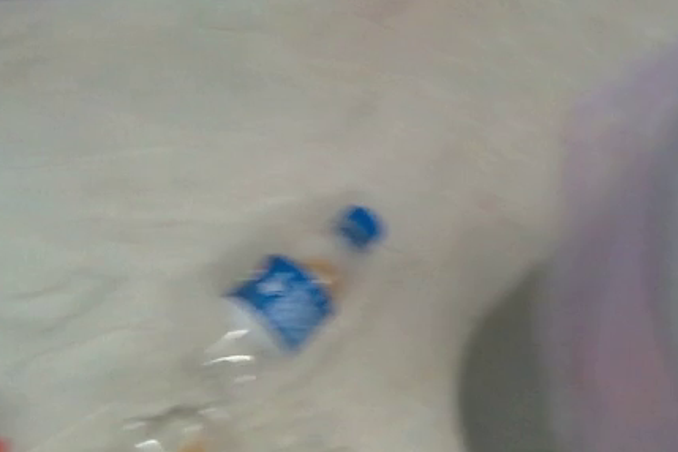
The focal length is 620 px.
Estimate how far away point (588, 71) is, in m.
0.571
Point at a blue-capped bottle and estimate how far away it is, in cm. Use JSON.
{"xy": [286, 301], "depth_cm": 37.8}
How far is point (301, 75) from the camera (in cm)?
50.0
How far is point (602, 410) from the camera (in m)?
0.221
